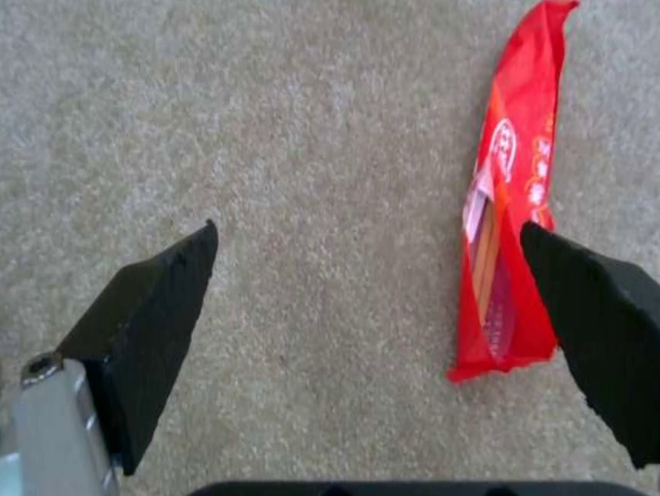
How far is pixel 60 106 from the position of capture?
289 mm

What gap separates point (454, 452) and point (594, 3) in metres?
0.323

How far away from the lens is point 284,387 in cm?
22.3

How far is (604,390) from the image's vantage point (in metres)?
0.088

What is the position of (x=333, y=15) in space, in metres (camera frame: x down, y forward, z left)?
(-0.150, 0.318, -0.003)

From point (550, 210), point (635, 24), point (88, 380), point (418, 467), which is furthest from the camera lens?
point (635, 24)

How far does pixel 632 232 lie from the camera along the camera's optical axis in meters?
0.251

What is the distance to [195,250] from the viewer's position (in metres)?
0.109

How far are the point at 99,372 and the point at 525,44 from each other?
29.9 cm

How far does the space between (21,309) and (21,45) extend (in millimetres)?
179

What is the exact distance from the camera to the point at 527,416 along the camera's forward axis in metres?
0.217

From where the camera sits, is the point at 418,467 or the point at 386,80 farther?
the point at 386,80

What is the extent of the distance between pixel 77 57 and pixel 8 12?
78 mm

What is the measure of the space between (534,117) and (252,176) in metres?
0.201

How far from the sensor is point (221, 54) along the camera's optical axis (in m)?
0.305

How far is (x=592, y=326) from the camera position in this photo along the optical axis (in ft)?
0.299

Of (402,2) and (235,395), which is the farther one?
(402,2)

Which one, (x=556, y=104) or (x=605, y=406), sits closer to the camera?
(x=605, y=406)

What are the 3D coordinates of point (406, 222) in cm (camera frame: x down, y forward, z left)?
(-1.3, 25.6, -5.3)

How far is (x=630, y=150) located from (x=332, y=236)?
23.2 centimetres

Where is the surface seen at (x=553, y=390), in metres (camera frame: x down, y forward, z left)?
(0.064, 0.221, -0.134)

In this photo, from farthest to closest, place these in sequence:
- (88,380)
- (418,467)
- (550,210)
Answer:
(550,210) > (418,467) > (88,380)

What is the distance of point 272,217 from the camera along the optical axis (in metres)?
0.258
